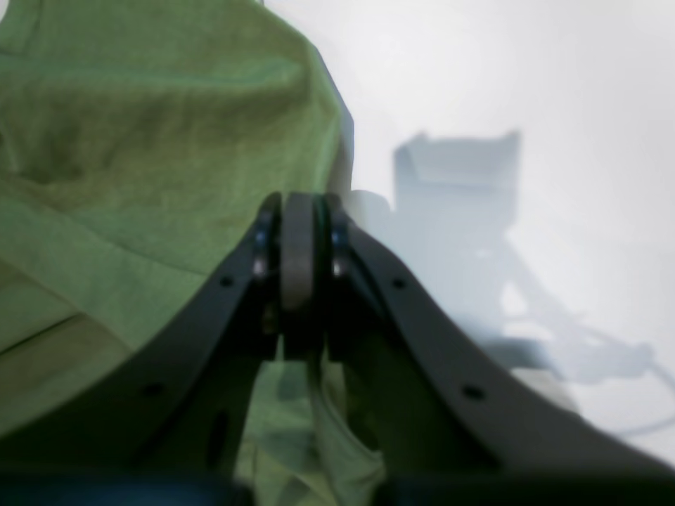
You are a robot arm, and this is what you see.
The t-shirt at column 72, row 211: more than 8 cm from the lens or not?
Yep.

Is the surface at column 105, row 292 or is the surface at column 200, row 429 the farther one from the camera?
The surface at column 105, row 292, it's more distant.

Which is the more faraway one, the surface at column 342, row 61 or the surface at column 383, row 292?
Farther: the surface at column 342, row 61

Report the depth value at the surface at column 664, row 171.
About 13.0 cm from the camera.

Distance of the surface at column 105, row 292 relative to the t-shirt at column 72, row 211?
The distance is about 3.9 cm.

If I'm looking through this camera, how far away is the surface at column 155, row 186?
Close to 15.3 cm.

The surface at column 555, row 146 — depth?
13.3 cm, roughly.

